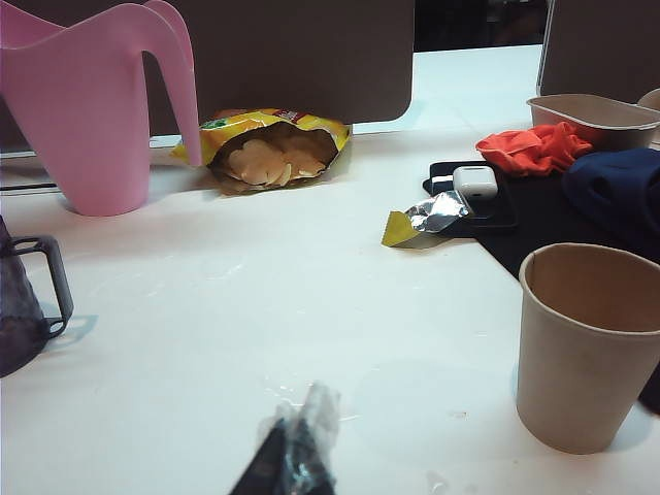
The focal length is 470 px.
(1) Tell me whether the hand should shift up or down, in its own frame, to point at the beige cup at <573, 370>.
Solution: down
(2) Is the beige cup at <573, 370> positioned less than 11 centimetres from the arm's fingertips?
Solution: no
